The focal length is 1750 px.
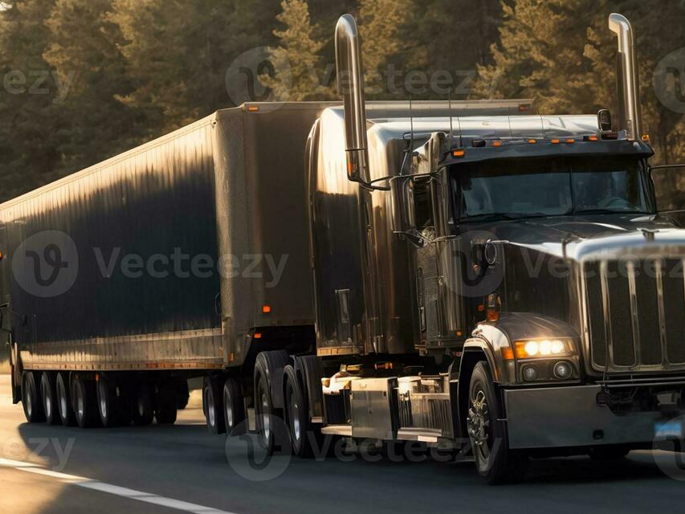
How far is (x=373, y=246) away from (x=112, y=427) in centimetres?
1319

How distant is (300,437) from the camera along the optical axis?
20.8 m

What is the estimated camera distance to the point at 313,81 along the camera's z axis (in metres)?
65.1

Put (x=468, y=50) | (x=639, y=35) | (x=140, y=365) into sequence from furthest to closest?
(x=468, y=50) → (x=639, y=35) → (x=140, y=365)

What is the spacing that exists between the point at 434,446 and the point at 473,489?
8.39 ft

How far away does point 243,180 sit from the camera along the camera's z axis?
22052 millimetres

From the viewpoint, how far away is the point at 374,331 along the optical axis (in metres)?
18.6

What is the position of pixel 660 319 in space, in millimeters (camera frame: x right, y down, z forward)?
(2769, 541, 15102)

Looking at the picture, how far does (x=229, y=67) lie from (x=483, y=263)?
6352 cm

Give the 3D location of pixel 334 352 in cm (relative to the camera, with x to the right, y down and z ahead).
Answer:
(-9, 110, 1994)

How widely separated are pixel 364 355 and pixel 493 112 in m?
3.54

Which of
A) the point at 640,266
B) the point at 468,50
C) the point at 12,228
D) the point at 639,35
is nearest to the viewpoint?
the point at 640,266

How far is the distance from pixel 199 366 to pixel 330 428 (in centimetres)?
464

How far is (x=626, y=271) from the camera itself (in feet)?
49.2

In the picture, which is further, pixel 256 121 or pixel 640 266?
pixel 256 121

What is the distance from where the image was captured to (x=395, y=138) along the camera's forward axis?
17.8 m

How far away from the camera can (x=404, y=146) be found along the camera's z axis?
1767 cm

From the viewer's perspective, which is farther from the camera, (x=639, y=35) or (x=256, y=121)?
(x=639, y=35)

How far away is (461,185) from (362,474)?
3.41 meters

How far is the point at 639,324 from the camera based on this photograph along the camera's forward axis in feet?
49.4

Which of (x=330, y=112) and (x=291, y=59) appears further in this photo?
(x=291, y=59)

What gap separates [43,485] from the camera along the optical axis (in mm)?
17660

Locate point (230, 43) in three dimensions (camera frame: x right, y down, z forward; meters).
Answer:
(-5.00, -9.57, 78.87)
